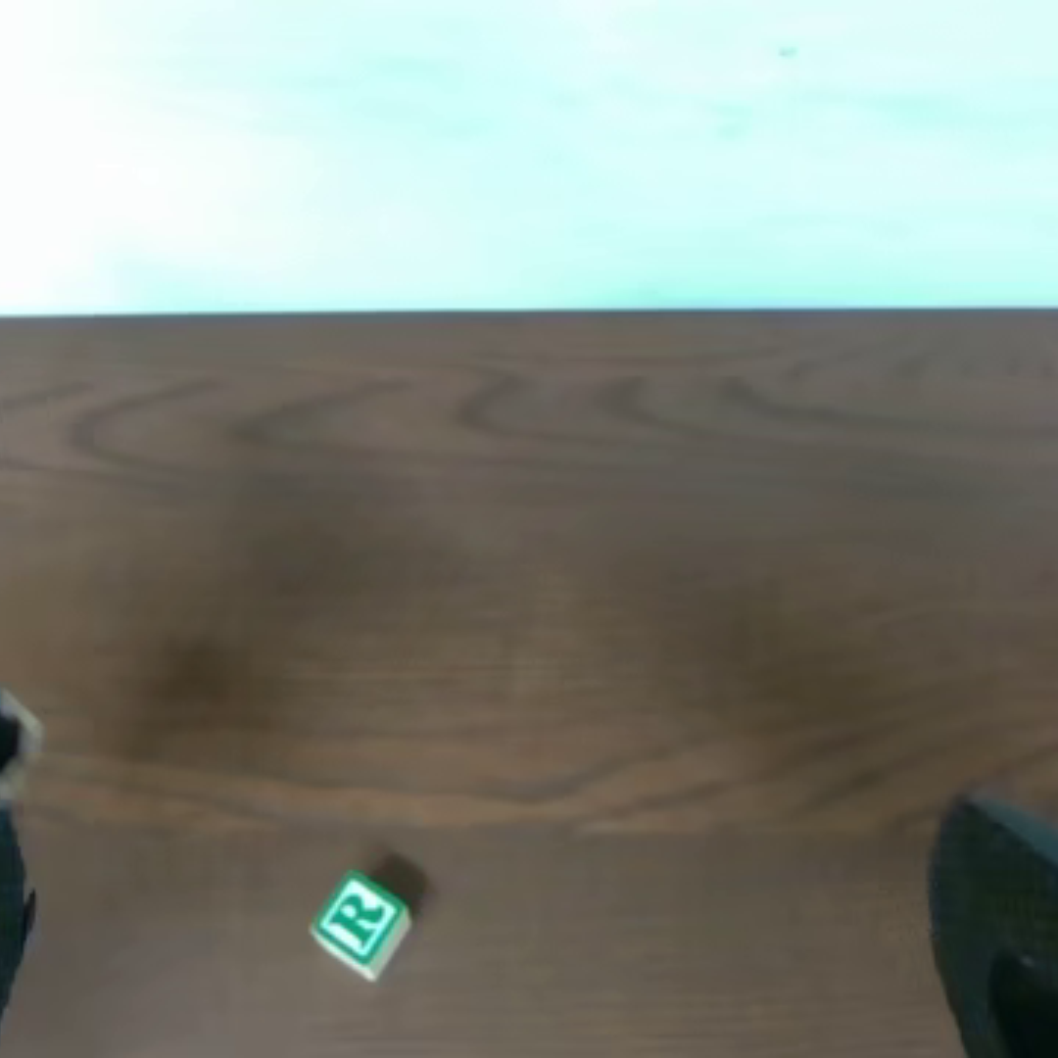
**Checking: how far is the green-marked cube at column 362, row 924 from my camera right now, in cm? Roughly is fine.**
Approx. 40 centimeters

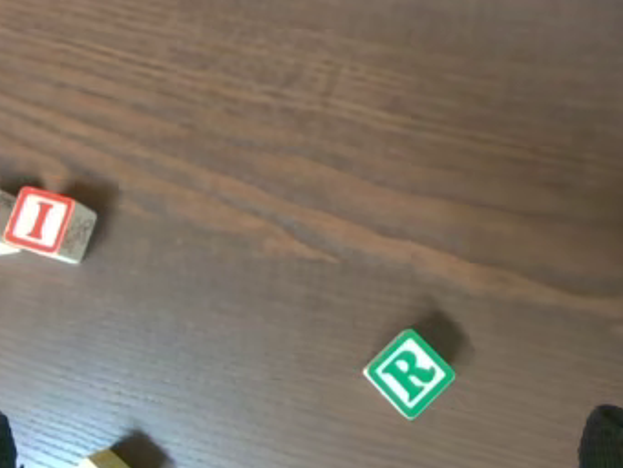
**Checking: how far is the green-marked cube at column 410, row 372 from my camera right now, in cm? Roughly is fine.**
Approx. 27 centimeters

